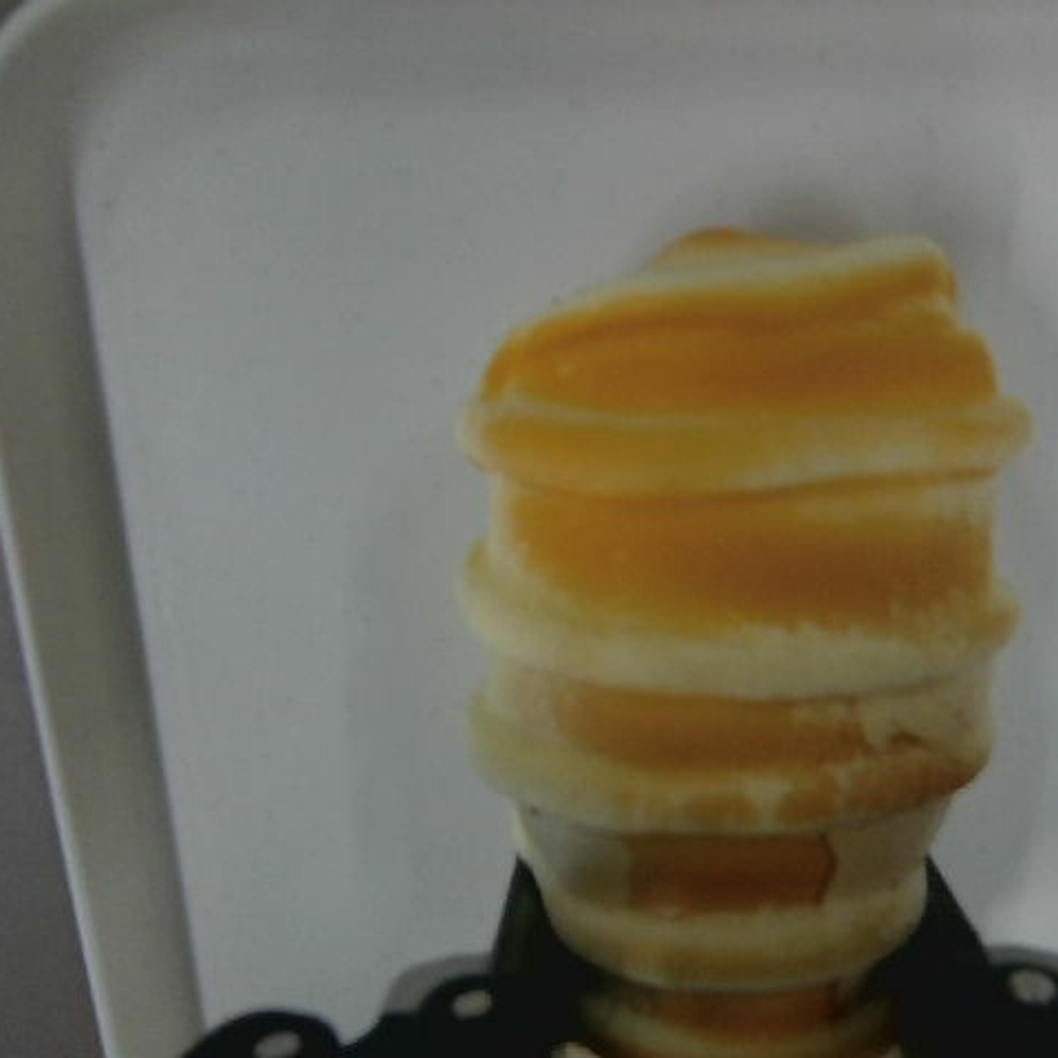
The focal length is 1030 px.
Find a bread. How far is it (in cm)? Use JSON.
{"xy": [739, 638], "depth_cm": 10.1}
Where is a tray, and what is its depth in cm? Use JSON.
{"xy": [265, 331], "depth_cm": 13.8}
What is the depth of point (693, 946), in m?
0.11
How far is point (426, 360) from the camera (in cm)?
13.8
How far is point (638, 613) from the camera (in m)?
0.10
